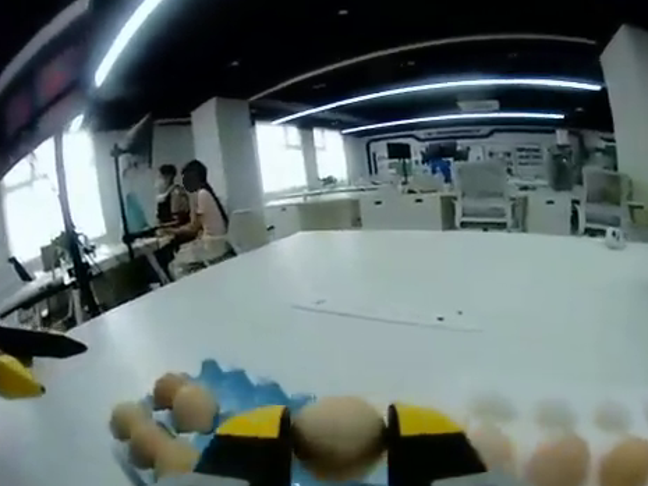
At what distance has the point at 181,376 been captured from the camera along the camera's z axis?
228mm

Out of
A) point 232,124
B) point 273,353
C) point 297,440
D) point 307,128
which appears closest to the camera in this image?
point 297,440

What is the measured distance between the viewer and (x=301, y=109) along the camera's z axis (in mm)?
5366

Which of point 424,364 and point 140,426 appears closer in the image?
point 140,426

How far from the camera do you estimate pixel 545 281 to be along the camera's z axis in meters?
0.40

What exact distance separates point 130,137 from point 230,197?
2604 mm

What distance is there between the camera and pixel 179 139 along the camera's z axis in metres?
4.48

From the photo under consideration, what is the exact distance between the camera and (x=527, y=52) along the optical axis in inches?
102.05

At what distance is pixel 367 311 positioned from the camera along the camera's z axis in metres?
0.42

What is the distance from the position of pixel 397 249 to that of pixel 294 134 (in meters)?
5.93

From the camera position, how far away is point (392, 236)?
0.90m

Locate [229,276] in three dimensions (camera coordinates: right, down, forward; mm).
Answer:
(-240, 81, 711)

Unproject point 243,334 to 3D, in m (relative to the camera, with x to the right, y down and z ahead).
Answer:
(-0.118, 0.131, 0.397)

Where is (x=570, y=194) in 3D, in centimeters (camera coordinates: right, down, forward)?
(201.8, -46.8, 176.3)

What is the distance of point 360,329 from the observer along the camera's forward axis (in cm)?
37.1

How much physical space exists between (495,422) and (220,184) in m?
4.36

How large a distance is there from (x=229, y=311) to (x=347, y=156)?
20.615 ft

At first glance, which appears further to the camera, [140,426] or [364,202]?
[364,202]

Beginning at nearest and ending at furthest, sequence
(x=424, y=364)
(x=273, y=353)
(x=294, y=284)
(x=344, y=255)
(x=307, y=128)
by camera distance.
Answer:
1. (x=424, y=364)
2. (x=273, y=353)
3. (x=294, y=284)
4. (x=344, y=255)
5. (x=307, y=128)

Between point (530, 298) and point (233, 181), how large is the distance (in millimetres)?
4289

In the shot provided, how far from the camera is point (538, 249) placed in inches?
22.58

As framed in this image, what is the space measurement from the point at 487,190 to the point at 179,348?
237.9cm

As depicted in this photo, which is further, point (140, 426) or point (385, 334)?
point (385, 334)
